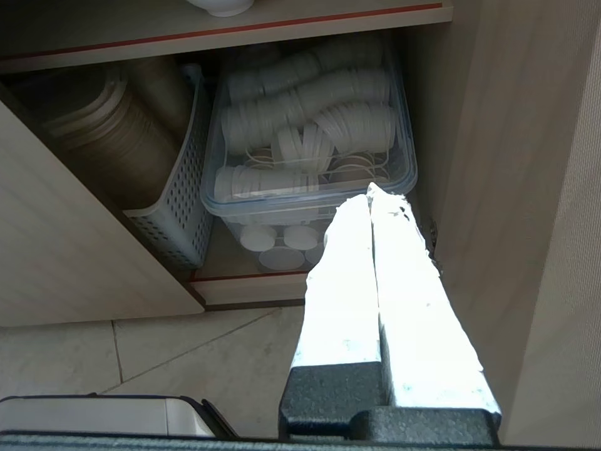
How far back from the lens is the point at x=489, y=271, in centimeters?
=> 35.7
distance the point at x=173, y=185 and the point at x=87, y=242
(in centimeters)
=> 15.3
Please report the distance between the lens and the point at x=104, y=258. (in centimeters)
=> 59.4
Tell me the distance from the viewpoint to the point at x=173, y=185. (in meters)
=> 0.652
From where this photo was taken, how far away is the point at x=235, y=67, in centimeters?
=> 73.6
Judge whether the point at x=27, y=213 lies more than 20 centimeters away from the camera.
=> yep
